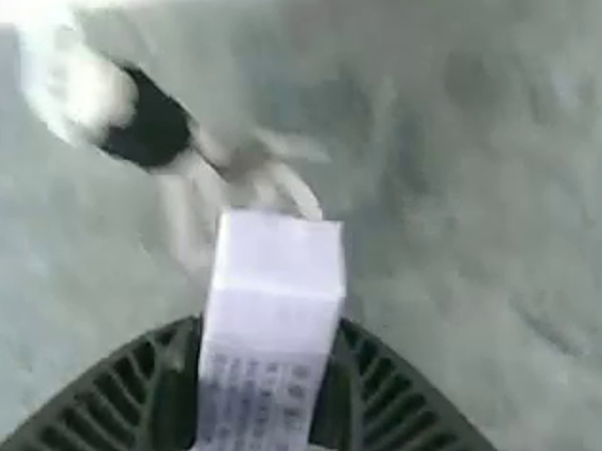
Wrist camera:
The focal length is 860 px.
### Which is farther from the spot the photo was taken from, the eraser at 275,284 or the point at 263,130? Tell me briefly.
Farther: the point at 263,130

### Report the point-to-point distance between the point at 488,92 and the point at 263,130. Tell me briefly.
About 89 mm, straight-line.

### In this picture, how far from the camera is the point at 141,425? Tell me briefly.
The point at 141,425 sits about 110 mm away.

### distance from camera to the point at 88,158? Tell me briefly.
362 mm from the camera.

### Report the depth value at the point at 240,341. Tell me briefly.
It's roughly 124 mm from the lens.

### How far is the point at 488,92 from me, looking through this camera? Tell me briefly.
Approximately 317 mm.

### From where the camera stands, is the point at 40,185 or the point at 444,261 closer? Tell me briefly.
The point at 444,261.

